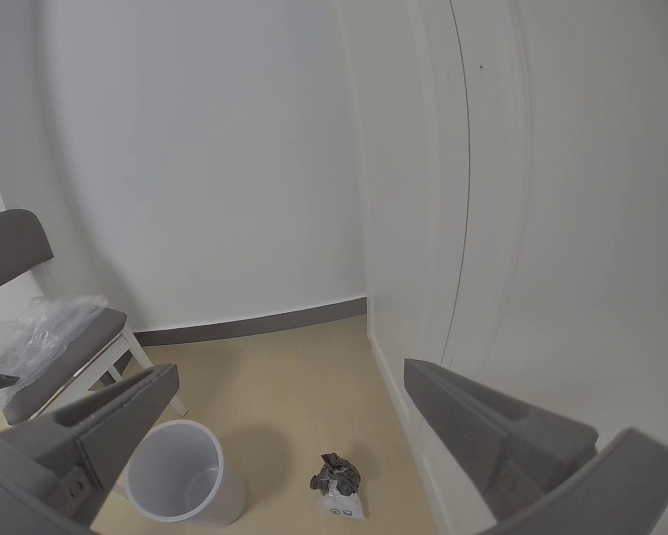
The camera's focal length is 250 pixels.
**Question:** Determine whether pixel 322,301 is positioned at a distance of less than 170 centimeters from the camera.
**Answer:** Yes.

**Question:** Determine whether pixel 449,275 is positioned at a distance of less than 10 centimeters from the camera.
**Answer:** No.

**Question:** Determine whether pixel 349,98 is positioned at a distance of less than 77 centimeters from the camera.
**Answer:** Yes.

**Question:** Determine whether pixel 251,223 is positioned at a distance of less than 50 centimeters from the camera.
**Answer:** No.

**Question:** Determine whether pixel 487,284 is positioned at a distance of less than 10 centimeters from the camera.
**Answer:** No.

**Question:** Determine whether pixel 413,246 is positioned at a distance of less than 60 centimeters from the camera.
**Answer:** Yes.

